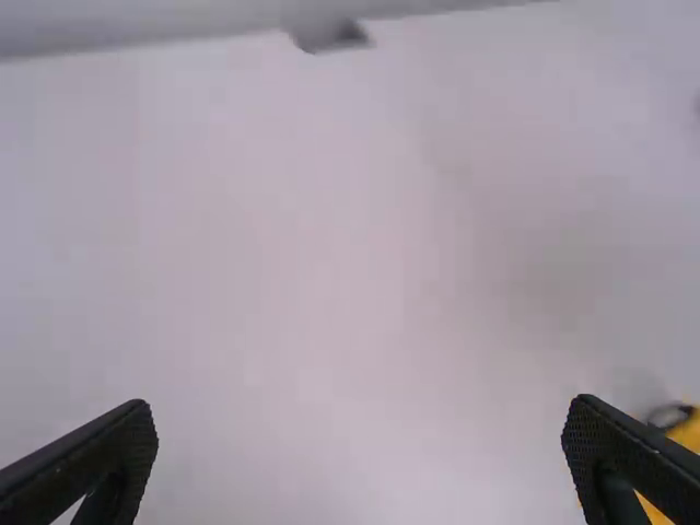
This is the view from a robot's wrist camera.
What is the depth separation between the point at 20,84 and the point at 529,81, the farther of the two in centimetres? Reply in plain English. The point at 529,81 is 12.7 centimeters farther back.
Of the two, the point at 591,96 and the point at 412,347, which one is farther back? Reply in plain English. That's the point at 591,96.
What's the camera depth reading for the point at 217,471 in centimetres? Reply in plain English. Roughly 18.6 centimeters from the viewpoint.
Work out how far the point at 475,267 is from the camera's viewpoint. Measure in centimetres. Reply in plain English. Close to 27.1 centimeters.
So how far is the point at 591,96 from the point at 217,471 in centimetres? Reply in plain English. It comes to 43.0 centimeters.
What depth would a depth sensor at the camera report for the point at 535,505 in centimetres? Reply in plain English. 21.1 centimeters, roughly.
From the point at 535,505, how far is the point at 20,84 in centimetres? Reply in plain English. They're about 37.8 centimeters apart.
